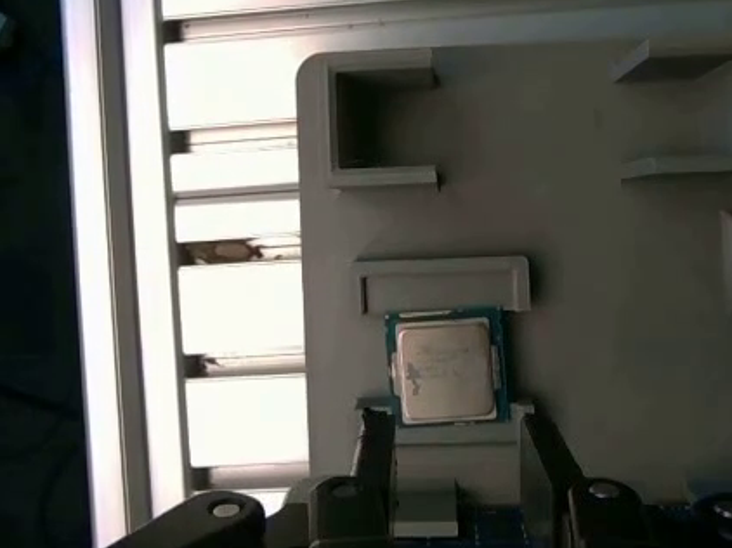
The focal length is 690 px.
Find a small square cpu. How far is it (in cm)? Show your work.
Position in the image: (444, 354)
Edge pixels: (390, 371), (501, 363)
Size in the image = √((501 - 390)² + (371 - 363)²) = 111 px
Physical size ≈ 3.5 cm
Distance from the camera = focal length × physical size / size in the image = 690 × 3.5 / 111 = 21.8 cm
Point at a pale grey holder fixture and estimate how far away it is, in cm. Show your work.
Position in the image: (365, 84)
Edge pixels: (377, 52), (380, 185)
Size in the image = √((380 - 377)² + (185 - 52)²) = 133 px
Physical size ≈ 3.9 cm
Distance from the camera = focal length × physical size / size in the image = 690 × 3.9 / 133 = 20.2 cm
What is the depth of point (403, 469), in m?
0.23
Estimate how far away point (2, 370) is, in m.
1.08
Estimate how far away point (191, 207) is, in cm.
24.5
